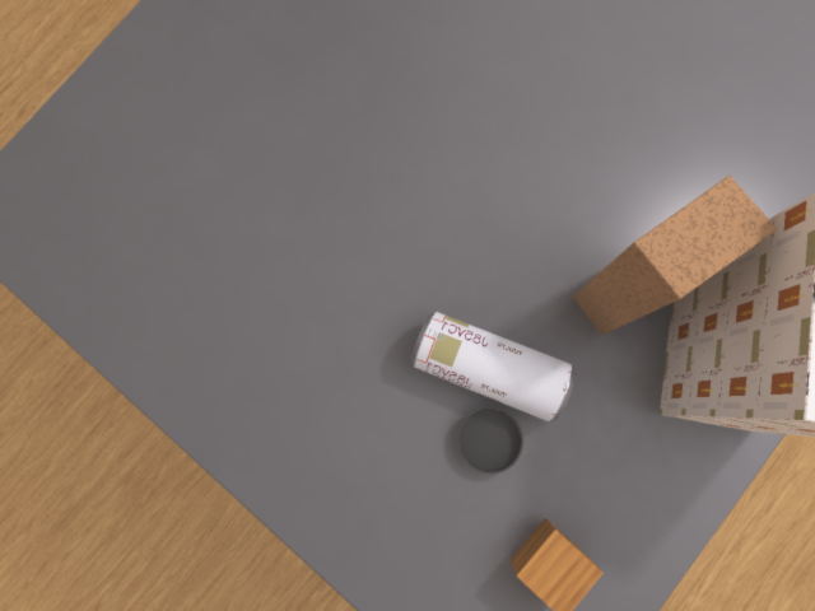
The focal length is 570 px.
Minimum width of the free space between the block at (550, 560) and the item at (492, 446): 5 cm
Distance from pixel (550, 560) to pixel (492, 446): 10 cm
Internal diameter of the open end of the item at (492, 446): 5 cm
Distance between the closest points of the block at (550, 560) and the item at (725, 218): 17 cm
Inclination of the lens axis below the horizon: 79°
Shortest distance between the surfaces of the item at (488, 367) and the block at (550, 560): 8 cm
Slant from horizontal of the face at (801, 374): 89°
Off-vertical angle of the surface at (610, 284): 0°
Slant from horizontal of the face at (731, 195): 0°
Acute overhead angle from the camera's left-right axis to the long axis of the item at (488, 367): 22°
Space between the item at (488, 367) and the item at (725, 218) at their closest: 5 cm
